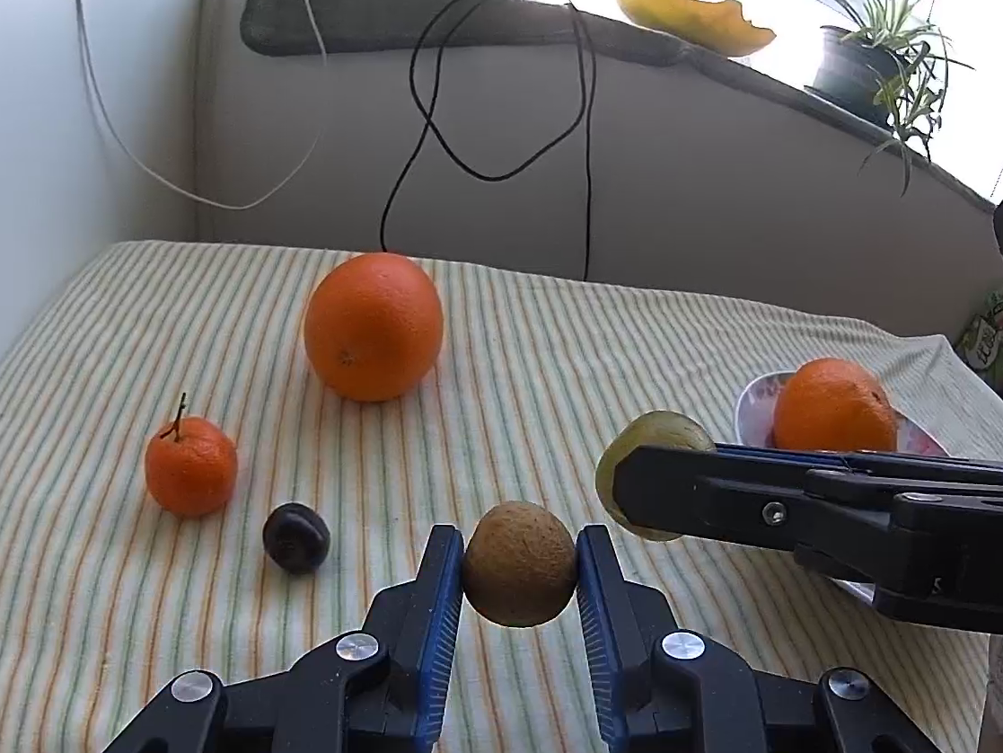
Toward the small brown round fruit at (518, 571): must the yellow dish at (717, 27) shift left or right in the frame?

left

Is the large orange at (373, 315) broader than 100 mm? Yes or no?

no

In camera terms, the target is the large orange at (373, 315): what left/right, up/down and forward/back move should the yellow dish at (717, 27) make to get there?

left: 258 mm, down: 340 mm, back: 219 mm

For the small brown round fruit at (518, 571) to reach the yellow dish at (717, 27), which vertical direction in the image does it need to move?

up

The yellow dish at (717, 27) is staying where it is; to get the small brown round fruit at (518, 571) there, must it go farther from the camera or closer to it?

farther

